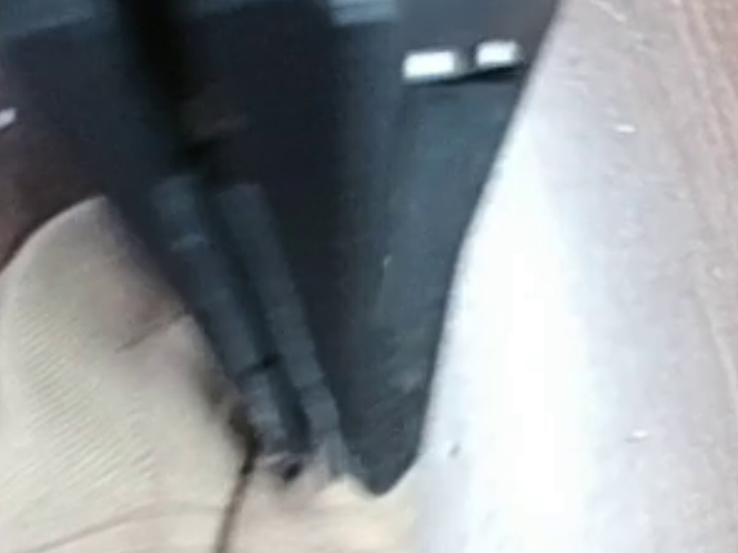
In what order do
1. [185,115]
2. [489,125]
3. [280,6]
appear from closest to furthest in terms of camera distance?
[280,6]
[185,115]
[489,125]

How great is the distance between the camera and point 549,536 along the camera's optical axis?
0.144 meters

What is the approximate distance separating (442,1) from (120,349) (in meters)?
0.086

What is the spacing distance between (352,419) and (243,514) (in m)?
0.035

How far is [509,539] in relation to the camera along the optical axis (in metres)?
0.143

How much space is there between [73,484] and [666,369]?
112 mm

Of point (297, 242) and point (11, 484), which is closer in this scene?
point (297, 242)

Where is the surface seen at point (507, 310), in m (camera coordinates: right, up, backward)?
(0.026, -0.006, -0.155)

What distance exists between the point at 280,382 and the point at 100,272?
1.75 inches

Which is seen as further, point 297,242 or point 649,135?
point 649,135

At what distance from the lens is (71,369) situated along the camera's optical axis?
0.134 m

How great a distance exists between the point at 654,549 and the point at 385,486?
0.209 ft

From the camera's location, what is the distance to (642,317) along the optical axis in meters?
0.160

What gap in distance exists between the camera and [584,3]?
180mm

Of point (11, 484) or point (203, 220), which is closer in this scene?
point (203, 220)

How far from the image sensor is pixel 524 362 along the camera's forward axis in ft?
0.501

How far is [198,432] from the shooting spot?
13.3 centimetres

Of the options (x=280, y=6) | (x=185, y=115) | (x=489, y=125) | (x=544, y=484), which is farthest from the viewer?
(x=544, y=484)

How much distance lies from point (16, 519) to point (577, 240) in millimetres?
116

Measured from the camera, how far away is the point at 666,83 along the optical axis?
0.586ft

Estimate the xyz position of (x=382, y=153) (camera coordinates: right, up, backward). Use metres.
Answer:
(0.001, 0.012, -0.079)

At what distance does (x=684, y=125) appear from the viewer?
0.578 feet

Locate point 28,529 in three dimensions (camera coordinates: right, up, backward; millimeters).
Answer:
(-57, -41, -127)
